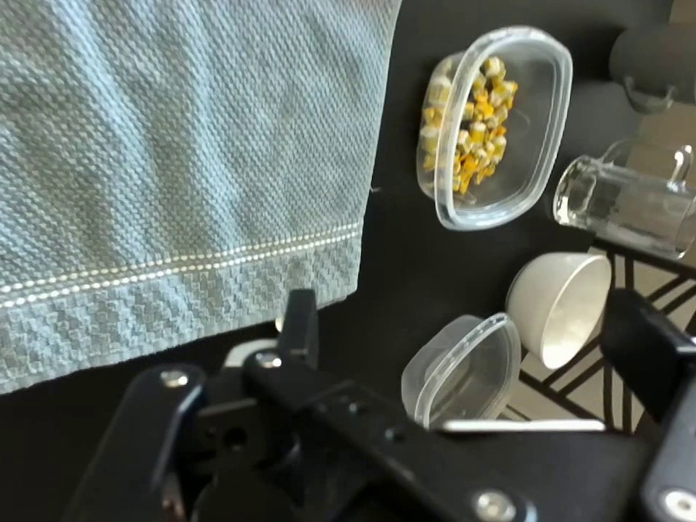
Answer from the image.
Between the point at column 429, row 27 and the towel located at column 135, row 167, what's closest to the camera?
The towel located at column 135, row 167

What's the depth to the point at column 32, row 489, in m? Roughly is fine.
0.34 m

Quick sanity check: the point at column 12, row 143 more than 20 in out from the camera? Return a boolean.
False

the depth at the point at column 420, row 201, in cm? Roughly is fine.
49 cm

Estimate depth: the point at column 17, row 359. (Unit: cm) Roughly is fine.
30 cm

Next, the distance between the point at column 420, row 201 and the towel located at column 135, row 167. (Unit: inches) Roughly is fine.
10 in

